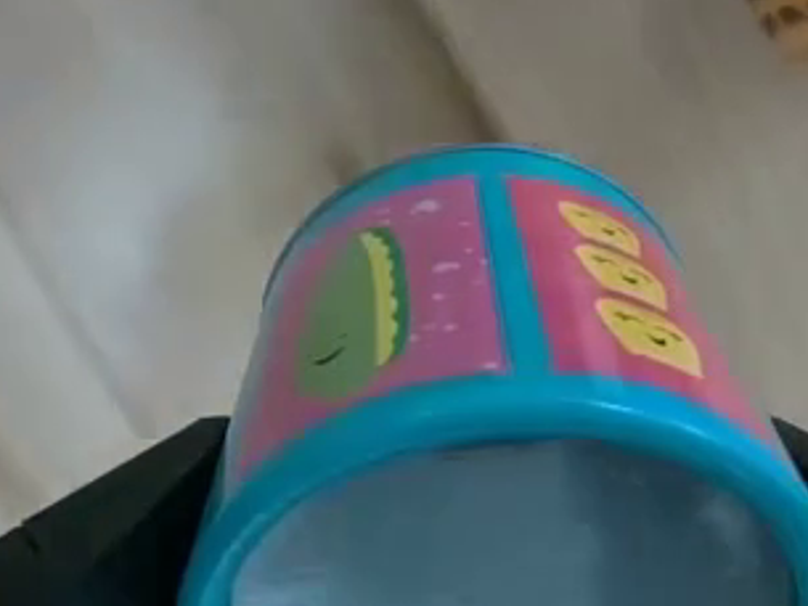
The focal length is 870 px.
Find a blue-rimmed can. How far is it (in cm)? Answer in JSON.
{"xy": [517, 599], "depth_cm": 8.6}
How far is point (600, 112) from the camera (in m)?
0.196
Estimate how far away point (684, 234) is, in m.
0.202
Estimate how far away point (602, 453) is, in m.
0.078
